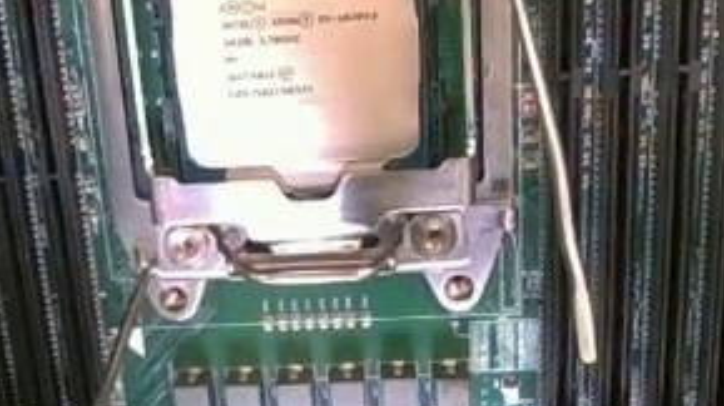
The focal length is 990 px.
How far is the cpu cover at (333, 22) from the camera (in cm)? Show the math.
Actual size ~ 7.6 cm
Opposite edges: (86, 31), (512, 16)
Size in pixels = sqrt((512 - 86)**2 + (31 - 16)**2) = 426 px
Depth = focal length * actual size / size in pixels = 990 * 7.6 / 426 = 17.7 cm
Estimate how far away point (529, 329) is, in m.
0.193
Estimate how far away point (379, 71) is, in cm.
17.2
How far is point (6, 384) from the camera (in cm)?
20.3
